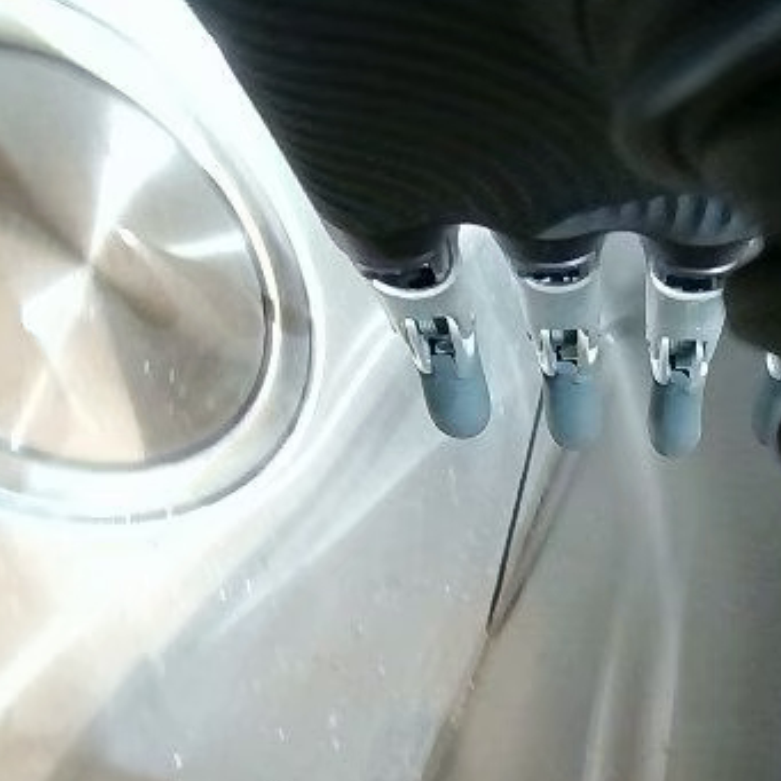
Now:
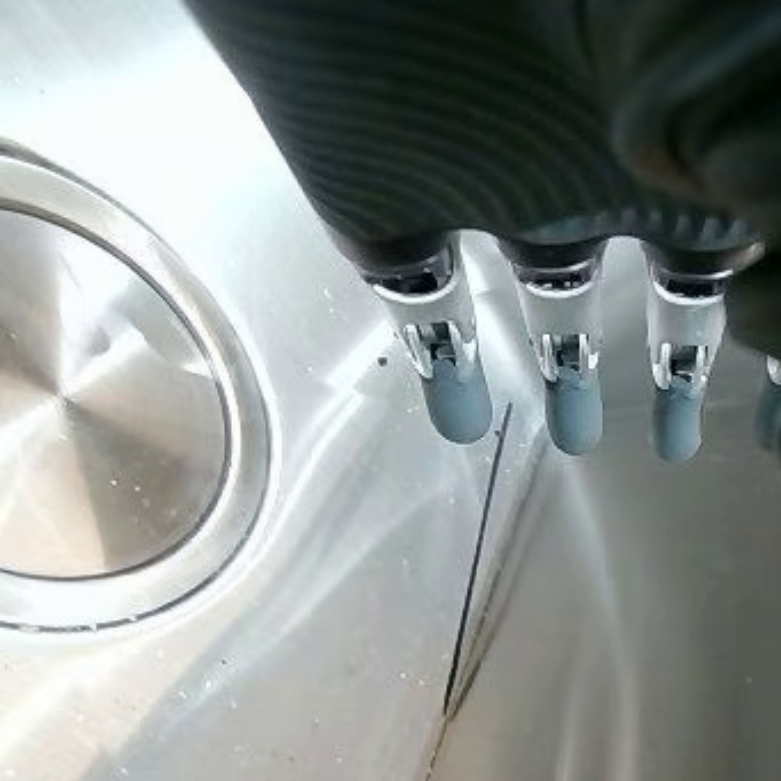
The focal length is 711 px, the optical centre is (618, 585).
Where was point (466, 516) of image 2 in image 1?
[516, 430]
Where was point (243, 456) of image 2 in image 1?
[284, 349]
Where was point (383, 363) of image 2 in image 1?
hidden
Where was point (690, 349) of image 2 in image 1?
on the gripper
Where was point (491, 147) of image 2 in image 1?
on the gripper
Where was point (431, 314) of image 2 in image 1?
on the gripper
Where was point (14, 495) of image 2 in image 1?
[44, 375]
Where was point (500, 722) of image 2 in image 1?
[542, 642]
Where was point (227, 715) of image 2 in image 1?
[267, 618]
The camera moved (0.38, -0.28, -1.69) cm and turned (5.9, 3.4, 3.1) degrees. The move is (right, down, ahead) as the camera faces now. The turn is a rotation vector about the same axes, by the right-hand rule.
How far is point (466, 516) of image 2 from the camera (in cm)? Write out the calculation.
Same point in image 1: (516, 430)
Lens distortion: small
Corrected for the turn = (516, 430) rotated by (-5.9, -3.4, -3.1) degrees = (468, 511)
Disparity in y = 511 - 516 = -5 px, too small to triangulate
Depth by eye ≈ 42.5 cm
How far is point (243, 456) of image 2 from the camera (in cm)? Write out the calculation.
Same point in image 1: (284, 349)
Lens distortion: small
Corrected for the turn = (284, 349) rotated by (-5.9, -3.4, -3.1) degrees = (231, 441)
Disparity in y = 441 - 456 = -15 px
Pixels from centre = 441 - 585 = -144 px
Depth = (focal length * move down - pixels from centre * move ahead) / disparity = (711 * (-0.28) - (-144) * (-1.69)) / (-15) = (-199.08 - 243.36) / (-15) = -442.44 / (-15) = 29.5 cm
